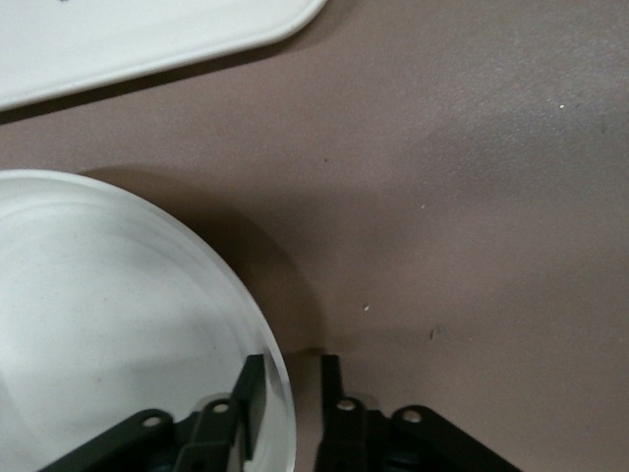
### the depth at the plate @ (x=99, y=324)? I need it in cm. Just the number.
17.7

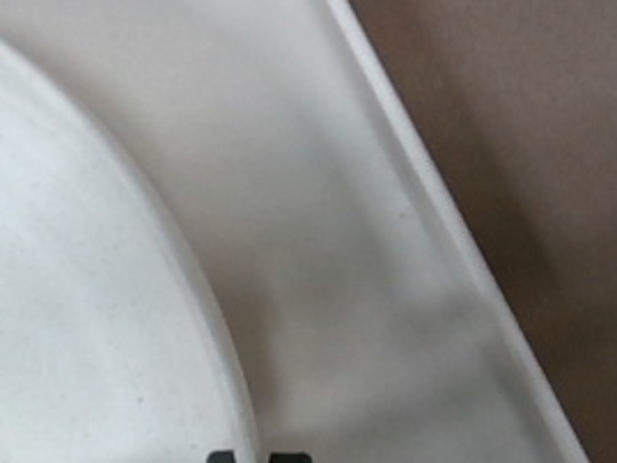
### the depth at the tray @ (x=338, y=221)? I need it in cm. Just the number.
17.1

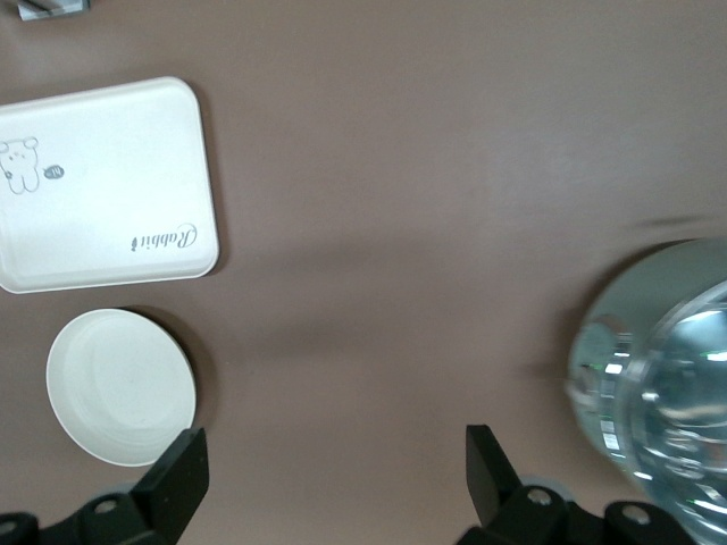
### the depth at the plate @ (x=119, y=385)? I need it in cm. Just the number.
54.4

